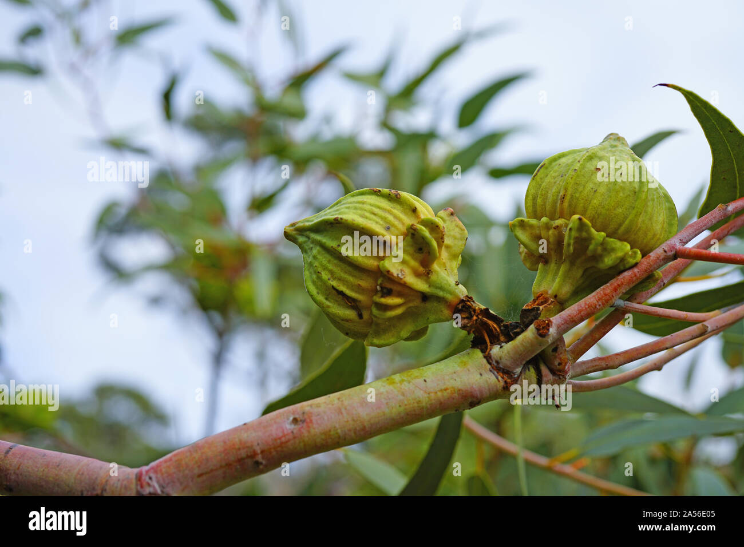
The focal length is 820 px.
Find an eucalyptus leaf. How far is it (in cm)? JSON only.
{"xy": [329, 376], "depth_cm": 20.8}
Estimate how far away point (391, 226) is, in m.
0.174
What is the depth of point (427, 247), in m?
0.173
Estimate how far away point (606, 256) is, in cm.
17.1
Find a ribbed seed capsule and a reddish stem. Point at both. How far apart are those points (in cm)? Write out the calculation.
Ribbed seed capsule: at (381, 264), depth ≈ 17.0 cm
Reddish stem: at (638, 369), depth ≈ 18.3 cm
Gap across the image ≈ 6.2 cm
Depth gap = 18.3 − 17.0 = 1.3 cm
Total distance = √(gap across the image² + depth gap²) = √(6.2² + 1.3²) = 6.3 cm
